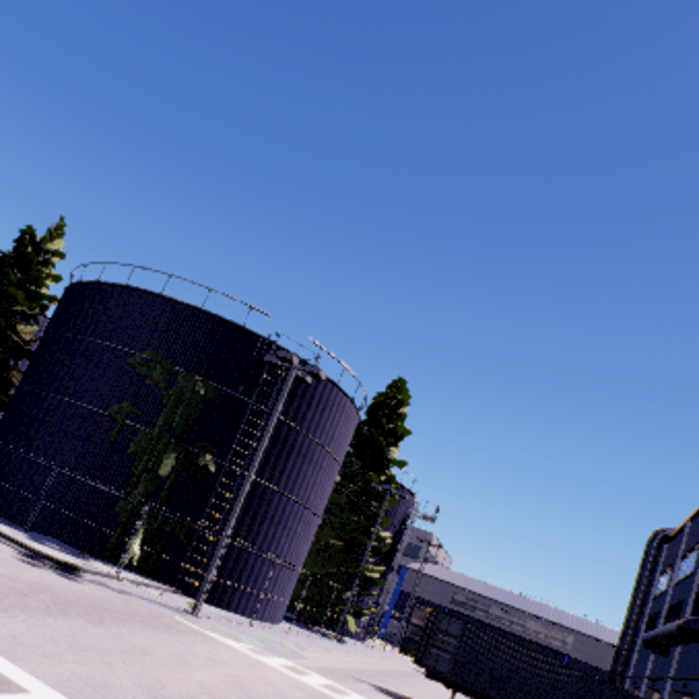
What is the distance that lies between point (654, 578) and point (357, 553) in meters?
23.0

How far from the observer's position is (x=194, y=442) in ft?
93.6

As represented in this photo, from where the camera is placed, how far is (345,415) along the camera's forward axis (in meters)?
34.9

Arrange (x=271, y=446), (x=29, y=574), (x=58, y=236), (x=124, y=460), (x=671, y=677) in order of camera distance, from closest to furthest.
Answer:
(x=29, y=574) < (x=124, y=460) < (x=271, y=446) < (x=671, y=677) < (x=58, y=236)

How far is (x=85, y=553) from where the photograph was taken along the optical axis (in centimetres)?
2441

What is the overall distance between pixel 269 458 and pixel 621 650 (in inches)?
1288

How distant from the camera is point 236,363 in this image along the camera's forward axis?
98.5 feet

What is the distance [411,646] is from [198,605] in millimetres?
9863

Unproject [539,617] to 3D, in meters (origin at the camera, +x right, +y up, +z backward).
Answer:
(19.47, -28.68, -71.41)

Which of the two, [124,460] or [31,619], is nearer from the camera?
[31,619]

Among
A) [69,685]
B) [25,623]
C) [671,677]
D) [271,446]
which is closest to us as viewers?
[69,685]

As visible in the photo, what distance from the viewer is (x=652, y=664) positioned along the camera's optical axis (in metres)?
40.6

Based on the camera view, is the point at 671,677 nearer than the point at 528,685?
No

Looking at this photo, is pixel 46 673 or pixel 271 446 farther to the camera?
pixel 271 446

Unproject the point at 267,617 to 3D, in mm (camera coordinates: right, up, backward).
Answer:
(-4197, -13277, -31131)

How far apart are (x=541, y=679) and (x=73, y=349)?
25.5 meters

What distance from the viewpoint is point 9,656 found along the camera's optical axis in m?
8.81

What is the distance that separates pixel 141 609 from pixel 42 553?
4.13 m

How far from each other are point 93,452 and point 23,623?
17323 mm

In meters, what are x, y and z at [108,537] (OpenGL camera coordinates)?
(-10.47, -8.07, -26.43)

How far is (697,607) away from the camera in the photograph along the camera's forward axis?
33.6m

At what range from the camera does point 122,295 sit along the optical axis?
30.7m

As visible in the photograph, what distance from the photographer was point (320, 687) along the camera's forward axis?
62.5 feet
